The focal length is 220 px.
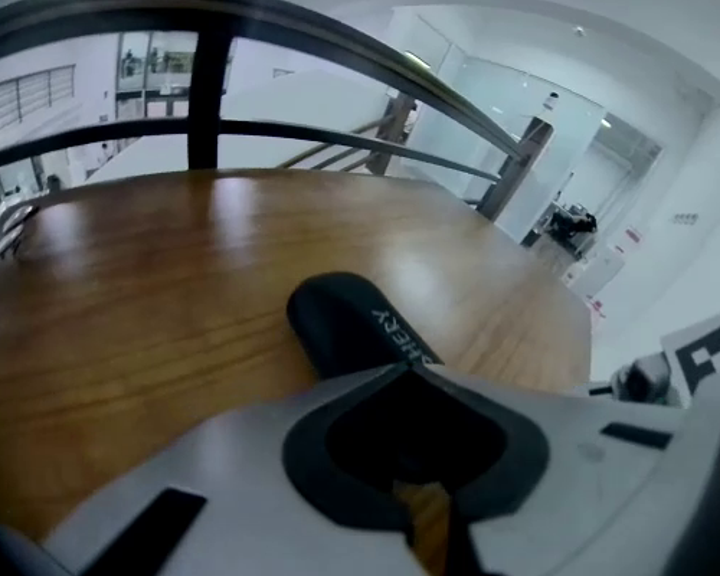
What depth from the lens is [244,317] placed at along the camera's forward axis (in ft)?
0.549

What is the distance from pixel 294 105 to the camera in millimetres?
1382

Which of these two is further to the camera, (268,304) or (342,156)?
(342,156)

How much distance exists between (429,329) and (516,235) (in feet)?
11.185

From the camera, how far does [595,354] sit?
96.5cm

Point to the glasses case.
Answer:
(350, 316)

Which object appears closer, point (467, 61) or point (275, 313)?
point (275, 313)

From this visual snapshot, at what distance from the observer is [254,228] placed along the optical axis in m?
0.235

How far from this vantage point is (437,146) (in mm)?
3178

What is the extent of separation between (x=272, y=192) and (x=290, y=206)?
45 millimetres

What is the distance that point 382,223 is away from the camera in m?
0.324

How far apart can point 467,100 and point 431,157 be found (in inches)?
9.20

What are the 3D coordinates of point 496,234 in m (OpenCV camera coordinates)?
(0.349, -0.135, 0.477)

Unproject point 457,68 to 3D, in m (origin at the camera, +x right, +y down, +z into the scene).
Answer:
(1.498, -3.751, 2.335)

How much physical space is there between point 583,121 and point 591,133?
189mm

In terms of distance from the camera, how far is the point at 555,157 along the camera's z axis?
6.109 feet

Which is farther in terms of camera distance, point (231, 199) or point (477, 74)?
point (477, 74)

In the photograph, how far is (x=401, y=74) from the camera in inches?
14.07
